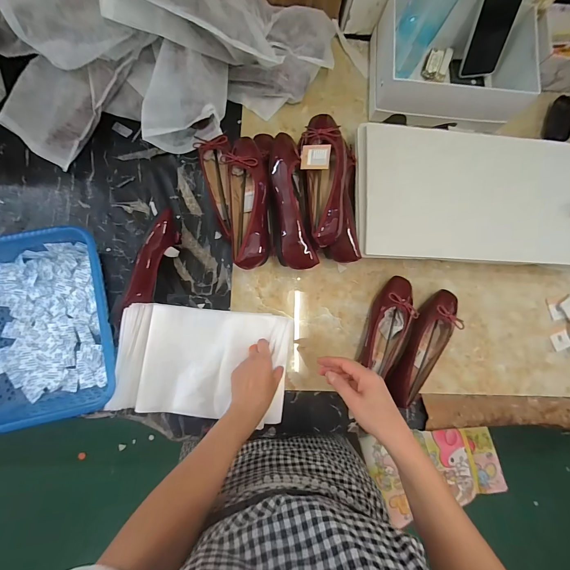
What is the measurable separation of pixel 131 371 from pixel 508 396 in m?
0.79

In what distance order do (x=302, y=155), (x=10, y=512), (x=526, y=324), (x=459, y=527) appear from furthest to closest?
1. (x=10, y=512)
2. (x=526, y=324)
3. (x=302, y=155)
4. (x=459, y=527)

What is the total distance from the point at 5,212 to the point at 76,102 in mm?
273

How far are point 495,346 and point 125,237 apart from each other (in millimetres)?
834

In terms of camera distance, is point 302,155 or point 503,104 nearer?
point 302,155

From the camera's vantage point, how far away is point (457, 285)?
644 millimetres

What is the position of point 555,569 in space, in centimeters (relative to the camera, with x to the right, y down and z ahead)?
(149.3, 157.0, 161.6)

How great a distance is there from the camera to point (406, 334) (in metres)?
0.60

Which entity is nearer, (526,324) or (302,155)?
(302,155)

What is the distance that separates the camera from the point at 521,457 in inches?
66.16

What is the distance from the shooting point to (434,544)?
31.4 centimetres

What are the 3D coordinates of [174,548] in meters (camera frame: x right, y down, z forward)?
(-0.114, 0.272, 0.302)

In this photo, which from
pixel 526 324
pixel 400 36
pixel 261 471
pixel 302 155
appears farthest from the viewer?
pixel 526 324

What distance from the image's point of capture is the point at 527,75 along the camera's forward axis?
1.907 feet

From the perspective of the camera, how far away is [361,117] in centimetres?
66.0

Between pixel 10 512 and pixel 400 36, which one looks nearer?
pixel 400 36

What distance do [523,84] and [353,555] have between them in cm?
83.6

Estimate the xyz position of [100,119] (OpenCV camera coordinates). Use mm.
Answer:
(-395, -354, 628)

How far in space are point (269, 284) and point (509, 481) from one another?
6.976ft

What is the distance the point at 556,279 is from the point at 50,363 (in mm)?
1102

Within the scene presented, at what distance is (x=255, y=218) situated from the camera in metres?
0.53

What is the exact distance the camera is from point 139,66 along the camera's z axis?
586mm

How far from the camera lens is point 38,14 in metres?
0.46
